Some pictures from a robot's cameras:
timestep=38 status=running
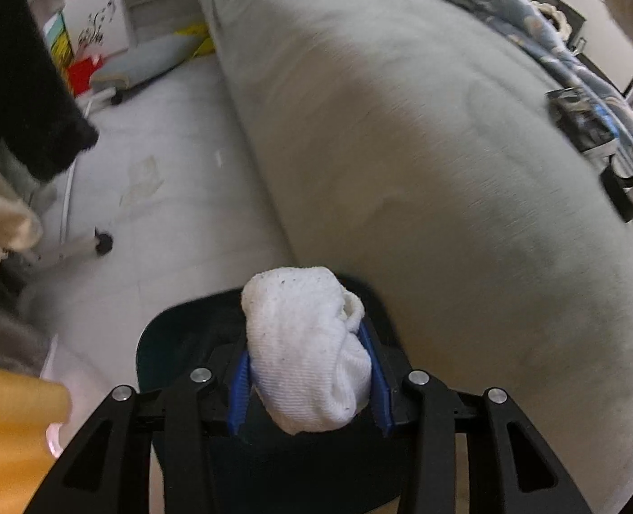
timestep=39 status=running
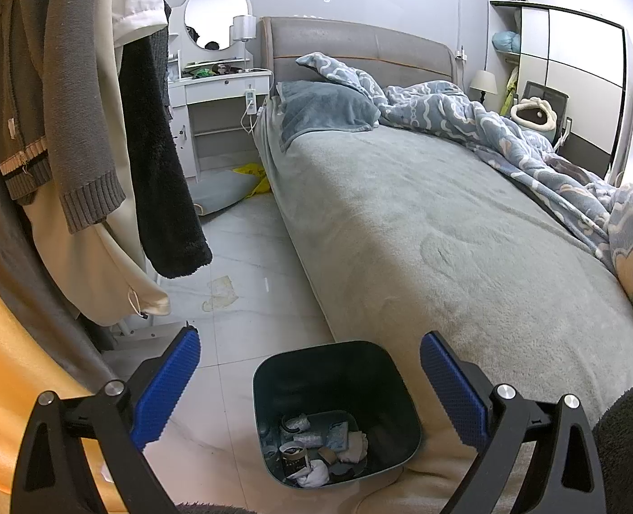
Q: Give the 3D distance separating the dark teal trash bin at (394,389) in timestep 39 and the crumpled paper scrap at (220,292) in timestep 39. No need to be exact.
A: About 66 cm.
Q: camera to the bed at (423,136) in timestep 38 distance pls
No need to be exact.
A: It's roughly 16 cm from the lens.
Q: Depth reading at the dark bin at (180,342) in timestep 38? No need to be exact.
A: The depth is 23 cm.
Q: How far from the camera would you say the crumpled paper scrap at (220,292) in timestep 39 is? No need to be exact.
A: The depth is 89 cm.
